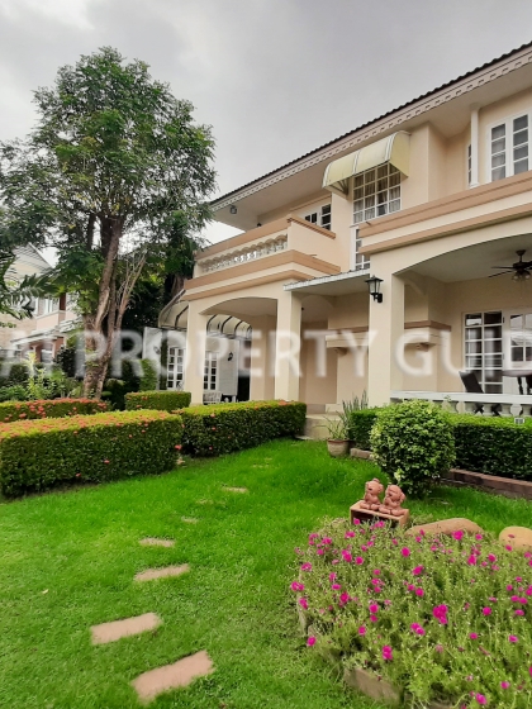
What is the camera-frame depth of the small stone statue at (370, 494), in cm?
430.9
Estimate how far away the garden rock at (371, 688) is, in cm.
225.0
